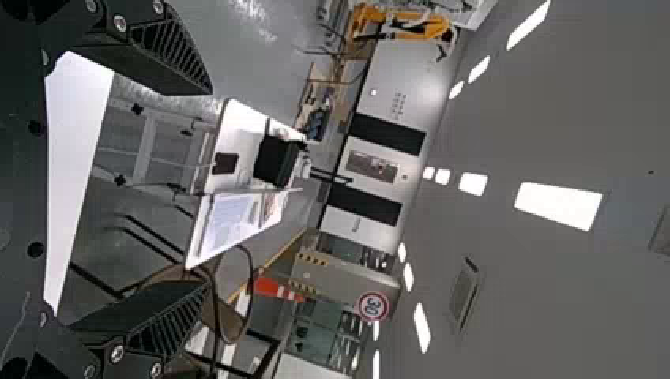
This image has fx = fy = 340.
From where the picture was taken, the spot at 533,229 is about 3.01 metres away.
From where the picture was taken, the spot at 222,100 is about 2.48 metres away.
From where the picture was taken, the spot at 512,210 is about 3.50 metres away.
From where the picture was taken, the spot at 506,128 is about 4.37 metres away.
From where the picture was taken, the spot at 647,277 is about 1.76 metres away.
